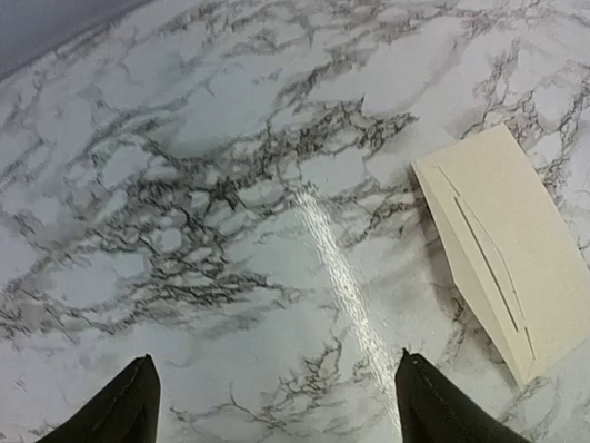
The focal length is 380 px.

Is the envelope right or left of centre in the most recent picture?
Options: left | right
right

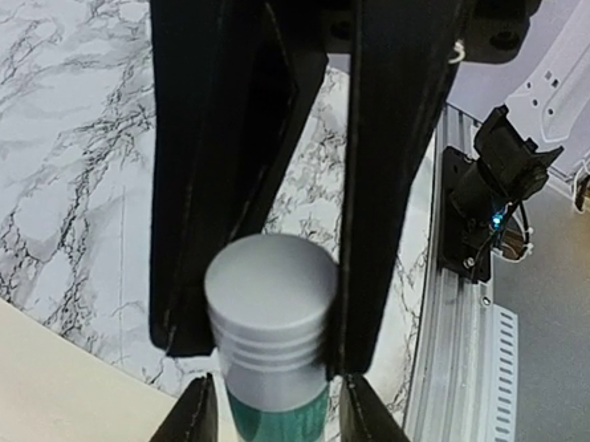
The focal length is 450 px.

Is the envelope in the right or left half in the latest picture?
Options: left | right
left

